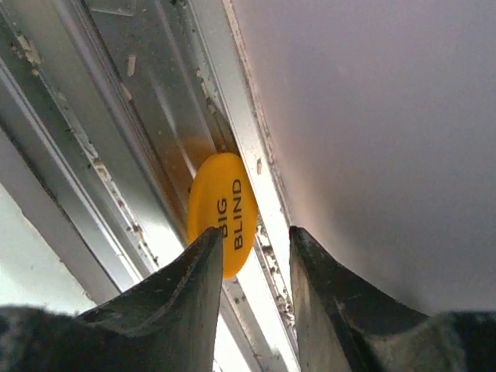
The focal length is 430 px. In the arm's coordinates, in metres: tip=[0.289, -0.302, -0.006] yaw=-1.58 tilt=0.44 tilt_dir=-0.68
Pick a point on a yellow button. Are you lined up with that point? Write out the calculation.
Yellow button: at (223, 202)
Spot straight below the gripper: (238, 201)
Error right in the picture ≈ -0.007 m
Error up in the picture ≈ 0.002 m
Picture right, in the arm's axes = (cos(yaw), sin(yaw)) = (cos(-1.58), sin(-1.58)) = (-0.009, -1.000)
Picture up, in the arm's axes = (-sin(yaw), cos(yaw)) = (1.000, -0.009)
Move = error right × picture right + error up × picture up = -0.007 × (-0.009, -1.000) + 0.002 × (1.000, -0.009) = (0.002, 0.007) m
Target = tip + move = (0.289, -0.302) + (0.002, 0.007) = (0.291, -0.295) m
Length of the move = √(0.002² + 0.007²) = 0.007 m
Lined up (within 0.02 m)? 0.007 < 0.02, so yes
